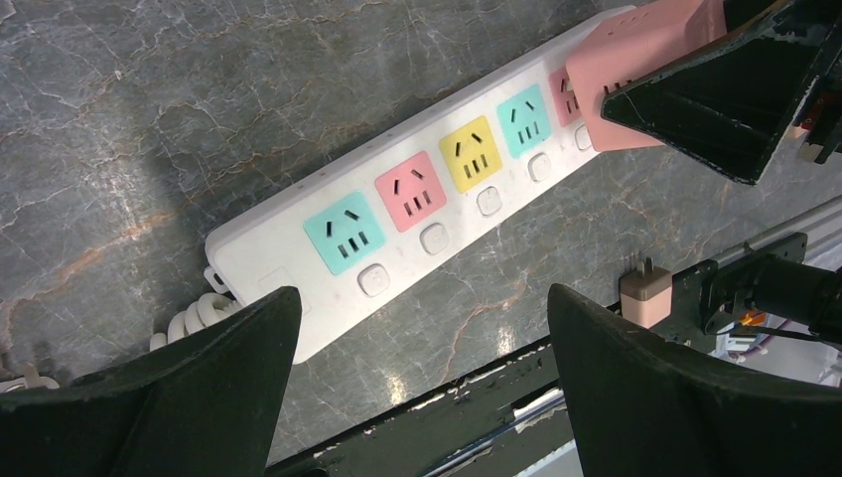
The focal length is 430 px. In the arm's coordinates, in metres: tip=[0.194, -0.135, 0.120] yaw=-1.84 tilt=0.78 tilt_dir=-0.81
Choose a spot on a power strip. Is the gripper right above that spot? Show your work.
Power strip: at (357, 229)
Going straight down, the gripper lands at: (349, 242)
Error right in the picture ≈ 0.005 m
Error up in the picture ≈ 0.007 m
Picture right, in the arm's axes = (cos(yaw), sin(yaw)) = (cos(-1.84), sin(-1.84)) = (-0.266, -0.964)
Picture up, in the arm's axes = (-sin(yaw), cos(yaw)) = (0.964, -0.266)
Move = error right × picture right + error up × picture up = 0.005 × (-0.266, -0.964) + 0.007 × (0.964, -0.266) = (0.005, -0.007) m
Goal = tip + move = (0.194, -0.135) + (0.005, -0.007) = (0.199, -0.142) m
Distance to move = √(0.005² + (-0.007)²) = 0.009 m
Lined up (within 0.02 m)? 0.009 < 0.02, so yes
